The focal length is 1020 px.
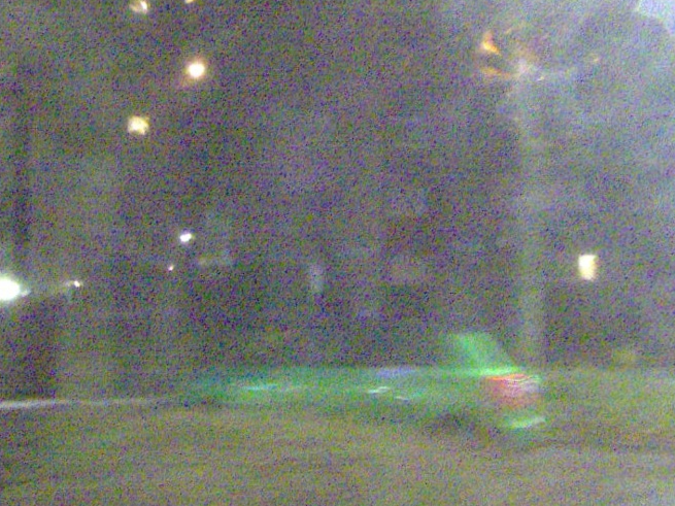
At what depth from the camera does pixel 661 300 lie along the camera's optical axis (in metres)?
39.1

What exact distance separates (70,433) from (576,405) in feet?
24.7

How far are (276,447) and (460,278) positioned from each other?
117 ft

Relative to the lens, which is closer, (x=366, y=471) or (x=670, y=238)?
(x=366, y=471)

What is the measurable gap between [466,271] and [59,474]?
35092mm

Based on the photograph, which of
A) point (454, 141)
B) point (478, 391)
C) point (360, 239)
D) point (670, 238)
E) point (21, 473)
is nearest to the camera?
point (21, 473)

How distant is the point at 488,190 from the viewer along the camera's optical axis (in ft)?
132

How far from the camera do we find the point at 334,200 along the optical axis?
158 ft

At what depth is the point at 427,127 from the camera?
44.6m

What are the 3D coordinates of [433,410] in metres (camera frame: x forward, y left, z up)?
(9.99, -0.88, -1.45)

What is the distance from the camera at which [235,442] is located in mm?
6617

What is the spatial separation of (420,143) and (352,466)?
38382 millimetres

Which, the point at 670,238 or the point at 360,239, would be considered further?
the point at 360,239

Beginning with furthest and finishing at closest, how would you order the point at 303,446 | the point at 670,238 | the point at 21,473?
the point at 670,238 → the point at 21,473 → the point at 303,446

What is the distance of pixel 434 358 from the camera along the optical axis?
10.1 meters

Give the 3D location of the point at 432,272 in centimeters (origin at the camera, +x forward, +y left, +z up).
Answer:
(4364, -373, -80)

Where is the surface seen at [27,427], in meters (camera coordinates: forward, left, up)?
(8.60, 2.70, -1.46)

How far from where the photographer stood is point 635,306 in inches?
1677

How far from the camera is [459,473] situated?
280 inches

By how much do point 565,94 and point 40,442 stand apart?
3093cm

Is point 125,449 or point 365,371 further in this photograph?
point 365,371

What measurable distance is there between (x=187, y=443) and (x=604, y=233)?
3702cm

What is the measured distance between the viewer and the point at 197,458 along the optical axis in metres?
6.46
